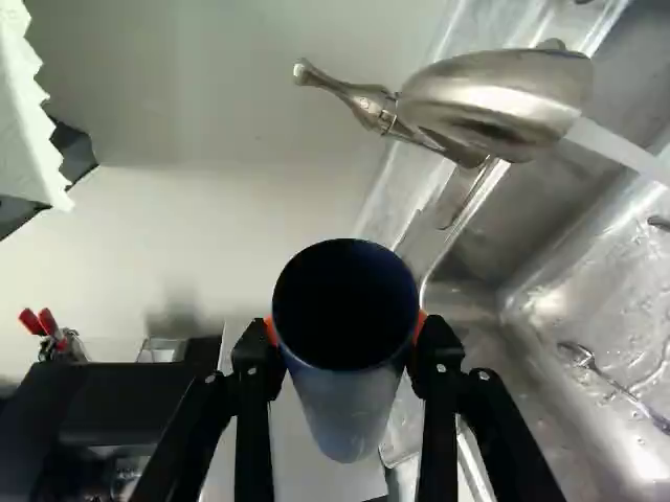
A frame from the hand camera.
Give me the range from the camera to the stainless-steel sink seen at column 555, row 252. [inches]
16.0 inches
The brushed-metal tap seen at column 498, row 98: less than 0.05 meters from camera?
no
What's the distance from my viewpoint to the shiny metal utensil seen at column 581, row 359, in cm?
37.9 centimeters
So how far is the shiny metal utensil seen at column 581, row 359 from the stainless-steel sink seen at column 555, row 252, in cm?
16.9 centimeters
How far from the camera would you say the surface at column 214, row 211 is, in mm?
445 millimeters
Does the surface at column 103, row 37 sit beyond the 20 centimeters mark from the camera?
yes
